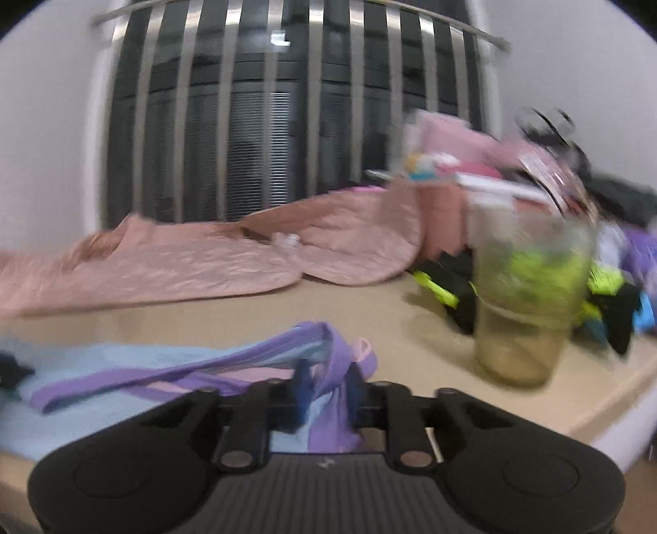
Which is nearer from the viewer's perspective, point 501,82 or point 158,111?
point 158,111

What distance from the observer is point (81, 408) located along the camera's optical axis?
111 millimetres

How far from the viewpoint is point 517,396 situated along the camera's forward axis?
15.6 centimetres

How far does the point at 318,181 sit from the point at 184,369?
0.804 metres

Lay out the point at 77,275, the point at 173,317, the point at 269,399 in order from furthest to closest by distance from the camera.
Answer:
1. the point at 77,275
2. the point at 173,317
3. the point at 269,399

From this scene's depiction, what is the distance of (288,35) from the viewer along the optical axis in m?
0.719

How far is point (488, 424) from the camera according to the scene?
0.069 m

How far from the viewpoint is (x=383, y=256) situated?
455mm

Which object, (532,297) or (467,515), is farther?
(532,297)

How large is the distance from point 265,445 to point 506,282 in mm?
150

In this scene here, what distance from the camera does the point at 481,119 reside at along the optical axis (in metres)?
0.906

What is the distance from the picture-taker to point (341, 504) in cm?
4.4

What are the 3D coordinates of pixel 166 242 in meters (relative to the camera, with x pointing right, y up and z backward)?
(-0.425, 0.146, -0.721)

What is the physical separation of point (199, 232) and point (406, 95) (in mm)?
777

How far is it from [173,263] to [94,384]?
395 mm

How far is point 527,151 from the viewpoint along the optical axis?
0.518 meters

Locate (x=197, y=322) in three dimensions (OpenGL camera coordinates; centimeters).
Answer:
(-12.0, -2.3, -26.4)

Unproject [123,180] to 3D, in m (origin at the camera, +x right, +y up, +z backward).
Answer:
(-0.625, 0.358, -0.735)

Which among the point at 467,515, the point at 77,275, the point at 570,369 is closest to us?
the point at 467,515

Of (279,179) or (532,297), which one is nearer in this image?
(532,297)

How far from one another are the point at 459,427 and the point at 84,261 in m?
0.736

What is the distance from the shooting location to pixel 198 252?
592 millimetres

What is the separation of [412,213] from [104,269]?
0.535 metres
